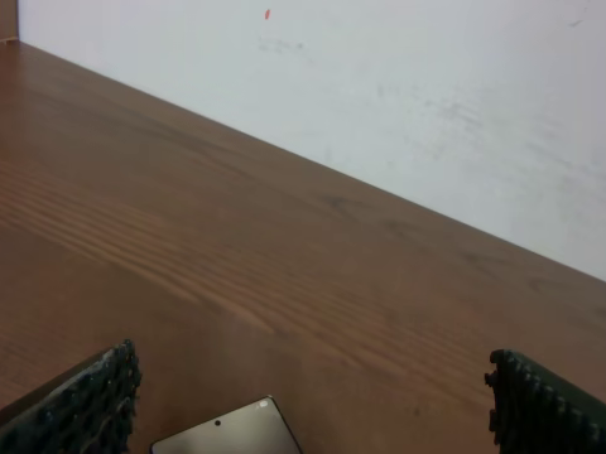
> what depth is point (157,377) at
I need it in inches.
10 inches
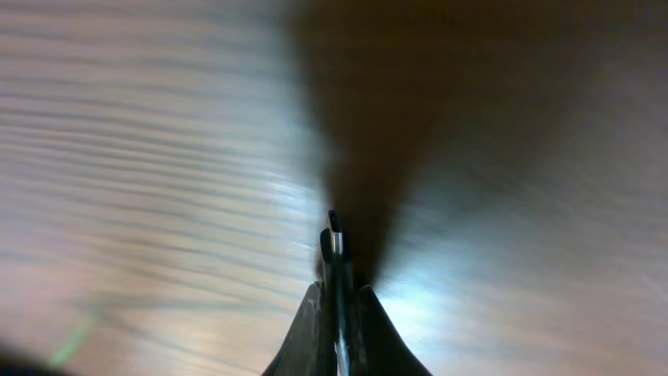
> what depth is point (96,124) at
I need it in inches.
3 inches
